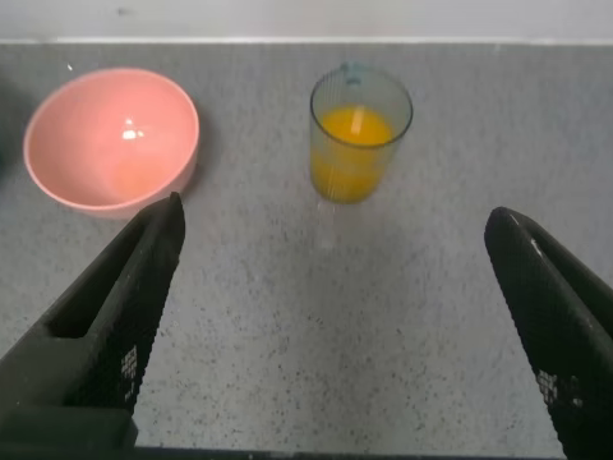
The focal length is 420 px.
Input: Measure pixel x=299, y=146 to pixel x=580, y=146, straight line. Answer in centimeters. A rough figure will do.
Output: 31 cm
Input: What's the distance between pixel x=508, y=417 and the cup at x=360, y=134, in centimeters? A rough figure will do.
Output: 27 cm
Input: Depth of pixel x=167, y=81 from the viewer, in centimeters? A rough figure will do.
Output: 38 cm
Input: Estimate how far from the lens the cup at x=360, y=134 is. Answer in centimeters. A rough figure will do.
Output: 37 cm
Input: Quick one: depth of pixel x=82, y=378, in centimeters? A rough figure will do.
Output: 7 cm
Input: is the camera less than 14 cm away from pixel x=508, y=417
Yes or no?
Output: no
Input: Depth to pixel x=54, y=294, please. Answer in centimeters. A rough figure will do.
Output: 37 cm
